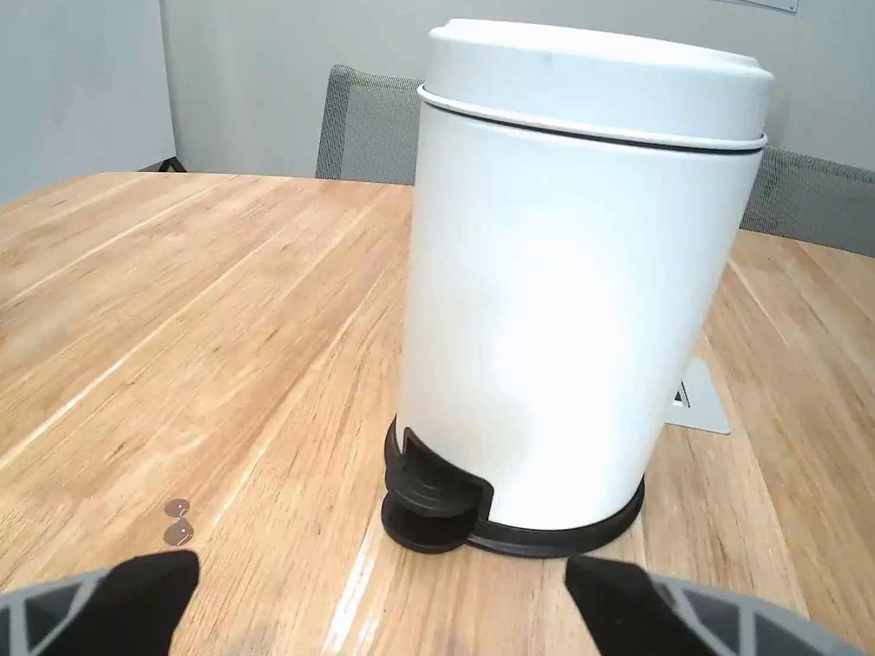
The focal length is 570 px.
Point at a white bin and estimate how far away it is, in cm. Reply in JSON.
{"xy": [589, 162], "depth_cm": 21.3}
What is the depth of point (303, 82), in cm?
260.4
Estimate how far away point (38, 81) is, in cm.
191.4
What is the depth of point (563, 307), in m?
0.25
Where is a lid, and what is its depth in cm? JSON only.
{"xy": [605, 85], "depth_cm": 19.3}
